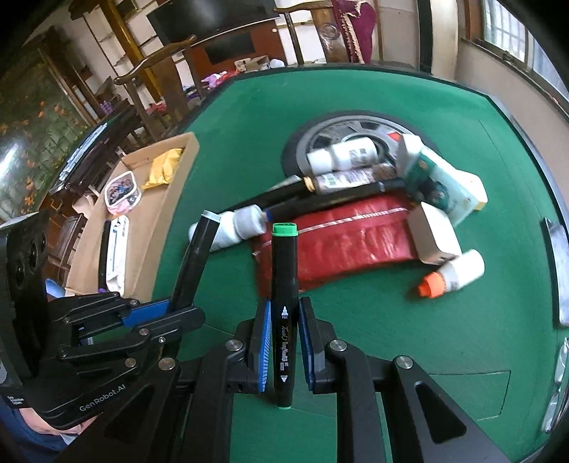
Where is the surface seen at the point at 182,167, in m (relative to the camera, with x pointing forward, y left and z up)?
(0.305, 0.157, 0.124)

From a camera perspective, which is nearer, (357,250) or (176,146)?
(357,250)

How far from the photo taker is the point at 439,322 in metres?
0.151

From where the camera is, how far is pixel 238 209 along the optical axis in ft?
0.748

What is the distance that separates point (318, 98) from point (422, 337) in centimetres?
43.7

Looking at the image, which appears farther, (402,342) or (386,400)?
(402,342)

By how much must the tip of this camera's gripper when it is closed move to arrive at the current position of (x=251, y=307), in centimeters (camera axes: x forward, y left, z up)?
(7.2, 3.0, -2.3)

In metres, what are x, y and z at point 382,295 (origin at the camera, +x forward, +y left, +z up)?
(0.178, -0.090, -0.044)

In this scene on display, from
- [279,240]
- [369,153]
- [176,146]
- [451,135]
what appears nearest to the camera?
[279,240]

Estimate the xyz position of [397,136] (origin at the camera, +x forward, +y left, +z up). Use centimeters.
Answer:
(26.4, -17.3, 16.3)

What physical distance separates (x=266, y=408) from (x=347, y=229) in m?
0.177

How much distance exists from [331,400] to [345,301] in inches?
3.56

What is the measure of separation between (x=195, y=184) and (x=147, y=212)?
0.091 meters

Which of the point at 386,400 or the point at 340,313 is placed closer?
the point at 386,400

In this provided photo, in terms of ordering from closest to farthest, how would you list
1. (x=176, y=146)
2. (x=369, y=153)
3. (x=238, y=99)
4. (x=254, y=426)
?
(x=254, y=426) → (x=369, y=153) → (x=176, y=146) → (x=238, y=99)

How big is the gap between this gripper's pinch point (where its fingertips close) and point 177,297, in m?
0.081

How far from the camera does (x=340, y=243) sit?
184mm

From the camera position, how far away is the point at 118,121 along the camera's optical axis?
3.681 feet

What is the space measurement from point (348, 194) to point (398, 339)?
0.142 meters

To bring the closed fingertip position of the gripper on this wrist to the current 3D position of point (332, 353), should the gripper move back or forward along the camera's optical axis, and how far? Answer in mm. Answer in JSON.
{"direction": "back", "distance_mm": 54}

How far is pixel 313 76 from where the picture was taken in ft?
1.436

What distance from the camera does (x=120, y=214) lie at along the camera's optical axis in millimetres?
301

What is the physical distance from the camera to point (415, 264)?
18.1 centimetres

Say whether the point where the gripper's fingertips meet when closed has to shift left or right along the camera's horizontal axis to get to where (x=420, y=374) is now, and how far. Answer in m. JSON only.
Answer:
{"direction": "right", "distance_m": 0.050}

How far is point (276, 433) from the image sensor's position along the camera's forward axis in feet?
0.456

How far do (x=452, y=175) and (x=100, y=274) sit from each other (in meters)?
0.464

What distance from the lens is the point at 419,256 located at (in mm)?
164
